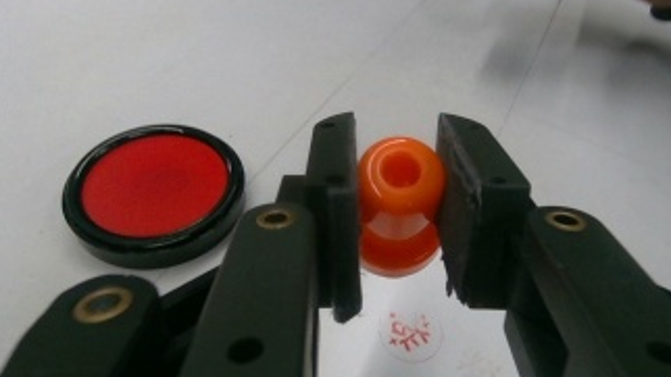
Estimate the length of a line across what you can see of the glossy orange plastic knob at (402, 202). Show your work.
True span ≈ 3.1 cm
Edges: (402, 138), (402, 273)
Apparent span = 273 − 138 = 135 px
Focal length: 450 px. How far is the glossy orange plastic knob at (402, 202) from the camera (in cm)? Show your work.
Depth = focal length × true span / apparent span = 450 × 3.1 / 135 = 10.3 cm
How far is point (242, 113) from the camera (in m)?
0.234
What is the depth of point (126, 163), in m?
0.186
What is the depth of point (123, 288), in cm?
6.2
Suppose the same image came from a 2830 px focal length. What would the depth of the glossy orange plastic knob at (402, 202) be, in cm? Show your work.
Depth = focal length × true span / apparent span = 2830 × 3.1 / 135 = 65.0 cm
